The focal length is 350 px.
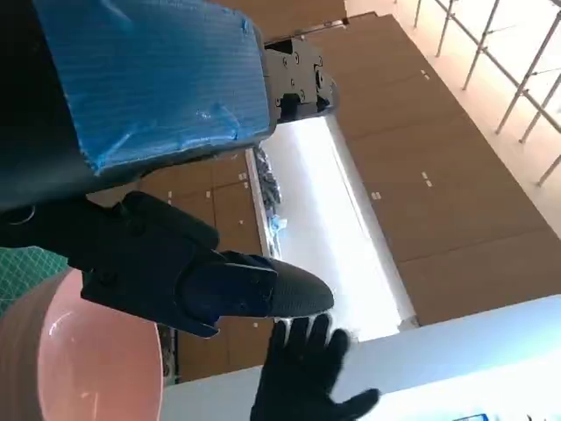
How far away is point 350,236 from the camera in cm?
200.4

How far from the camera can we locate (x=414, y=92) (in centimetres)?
215.0

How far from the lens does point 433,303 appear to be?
1.507m

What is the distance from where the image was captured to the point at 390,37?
2.477 meters

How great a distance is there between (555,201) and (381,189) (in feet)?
3.533

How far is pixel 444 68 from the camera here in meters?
2.665

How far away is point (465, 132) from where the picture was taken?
1.936 m

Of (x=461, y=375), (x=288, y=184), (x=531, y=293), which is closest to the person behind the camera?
(x=461, y=375)

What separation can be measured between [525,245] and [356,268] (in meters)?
0.797

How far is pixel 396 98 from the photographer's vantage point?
2144mm

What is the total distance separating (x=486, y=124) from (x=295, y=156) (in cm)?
132.4

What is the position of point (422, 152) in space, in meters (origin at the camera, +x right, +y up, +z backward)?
(0.795, 0.337, -1.909)

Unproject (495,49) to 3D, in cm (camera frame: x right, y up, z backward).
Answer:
(165.1, 124.4, -259.7)

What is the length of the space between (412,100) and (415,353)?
1.637m

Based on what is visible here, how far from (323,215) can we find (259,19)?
1.594m

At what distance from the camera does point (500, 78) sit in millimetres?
2509

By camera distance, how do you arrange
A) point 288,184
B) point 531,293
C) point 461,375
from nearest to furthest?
1. point 461,375
2. point 531,293
3. point 288,184

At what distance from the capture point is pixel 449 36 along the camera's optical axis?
283.7 centimetres

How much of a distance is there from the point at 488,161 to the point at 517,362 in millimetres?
1207

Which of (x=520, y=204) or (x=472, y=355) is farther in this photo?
(x=520, y=204)

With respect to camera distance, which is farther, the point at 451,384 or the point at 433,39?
the point at 433,39

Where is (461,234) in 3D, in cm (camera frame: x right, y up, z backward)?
(87.3, -10.5, -163.8)

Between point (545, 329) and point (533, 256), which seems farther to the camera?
point (533, 256)
